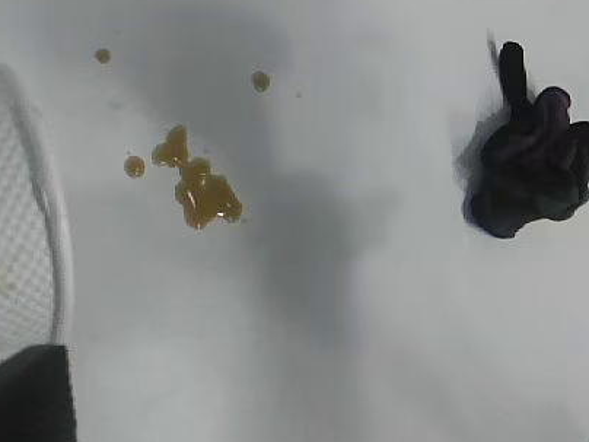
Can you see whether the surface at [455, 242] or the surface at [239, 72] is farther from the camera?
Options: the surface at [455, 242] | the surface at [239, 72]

the surface at [455, 242]

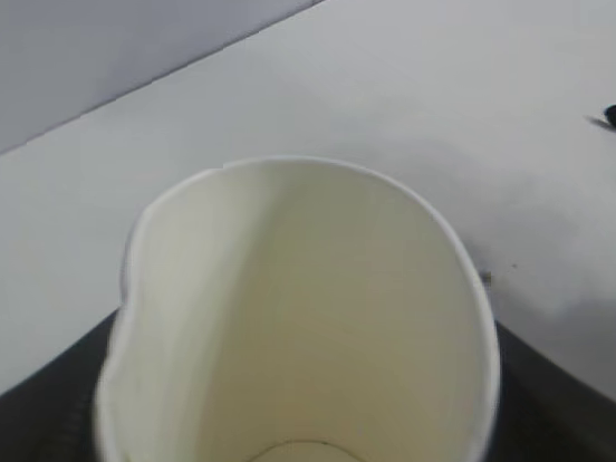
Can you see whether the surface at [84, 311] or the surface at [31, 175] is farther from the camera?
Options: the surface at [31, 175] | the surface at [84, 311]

the surface at [31, 175]

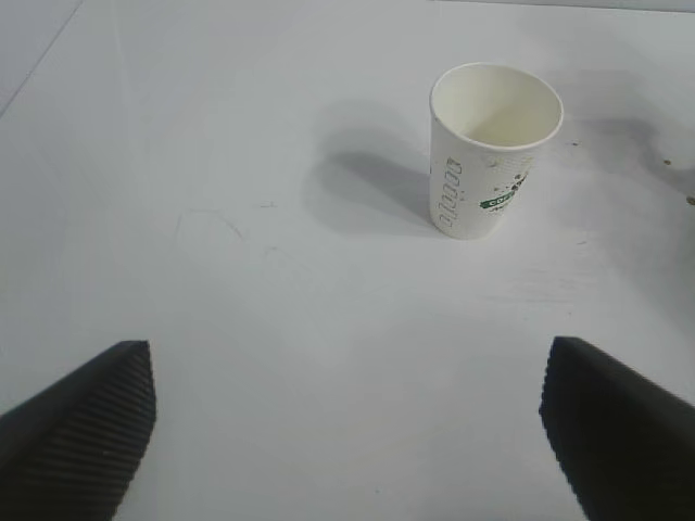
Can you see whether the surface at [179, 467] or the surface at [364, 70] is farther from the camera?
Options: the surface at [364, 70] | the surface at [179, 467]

the surface at [364, 70]

